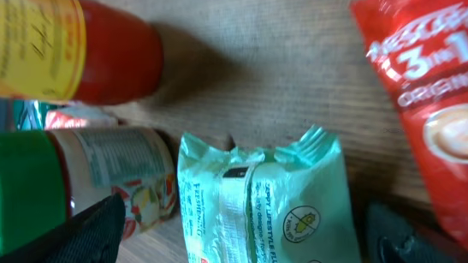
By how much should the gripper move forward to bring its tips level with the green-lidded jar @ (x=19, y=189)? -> About 1.0 centimetres.
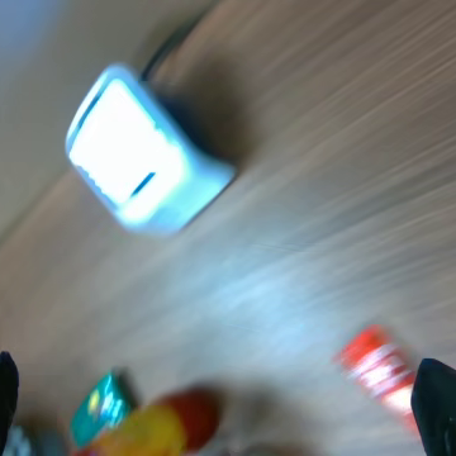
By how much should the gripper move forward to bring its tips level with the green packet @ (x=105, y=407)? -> About 26.7 centimetres.
